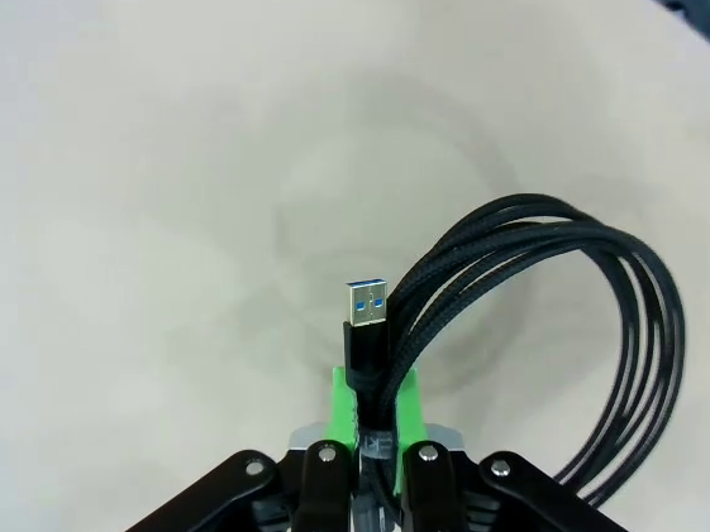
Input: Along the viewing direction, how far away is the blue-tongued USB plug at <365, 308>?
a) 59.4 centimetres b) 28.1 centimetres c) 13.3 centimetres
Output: c
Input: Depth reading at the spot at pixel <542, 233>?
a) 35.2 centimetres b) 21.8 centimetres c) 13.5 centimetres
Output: c
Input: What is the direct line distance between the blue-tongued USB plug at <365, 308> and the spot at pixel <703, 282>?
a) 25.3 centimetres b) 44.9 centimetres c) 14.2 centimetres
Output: a
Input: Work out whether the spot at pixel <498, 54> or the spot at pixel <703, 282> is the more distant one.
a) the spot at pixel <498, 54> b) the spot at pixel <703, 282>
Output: b
